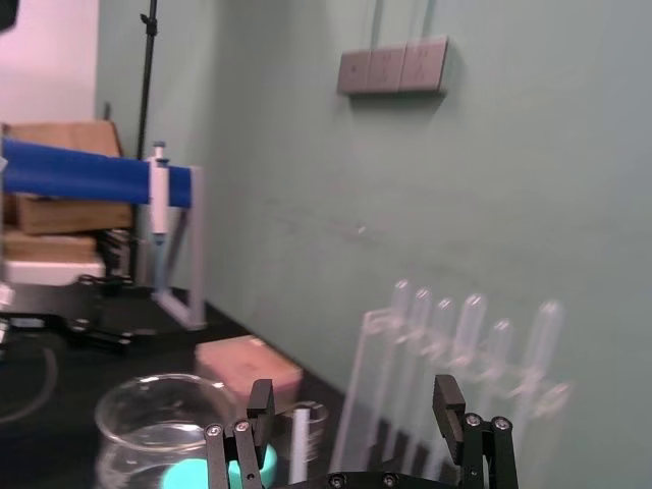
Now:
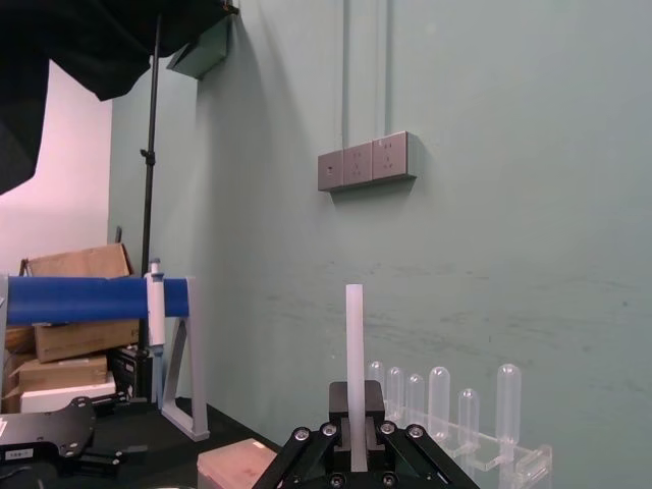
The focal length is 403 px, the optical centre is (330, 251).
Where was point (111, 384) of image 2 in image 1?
[98, 265]
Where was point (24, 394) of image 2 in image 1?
[13, 264]
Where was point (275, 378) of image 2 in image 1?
[266, 280]
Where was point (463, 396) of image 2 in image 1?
[495, 328]
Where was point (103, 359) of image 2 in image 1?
[88, 239]
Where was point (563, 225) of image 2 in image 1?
[596, 169]
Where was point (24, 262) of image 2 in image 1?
[6, 127]
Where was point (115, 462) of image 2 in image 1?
[124, 341]
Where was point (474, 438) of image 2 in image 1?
[499, 366]
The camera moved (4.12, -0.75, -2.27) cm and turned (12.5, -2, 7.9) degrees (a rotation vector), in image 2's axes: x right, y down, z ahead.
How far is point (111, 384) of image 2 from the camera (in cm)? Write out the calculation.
Same point in image 1: (98, 265)
Lens distortion: small
Without the rotation = (98, 265) rotated by (-12.5, 2, -7.9) degrees = (118, 386)
Parallax in x = 118 − 111 = 7 px, too small to triangulate
Estimated depth ≈ 158.1 cm
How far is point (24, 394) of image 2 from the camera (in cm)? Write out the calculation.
Same point in image 1: (13, 264)
Lens distortion: small
Without the rotation = (13, 264) rotated by (-12.5, 2, -7.9) degrees = (33, 396)
Parallax in x = 33 − 24 = 9 px, too small to triangulate
Estimated depth ≈ 144.3 cm
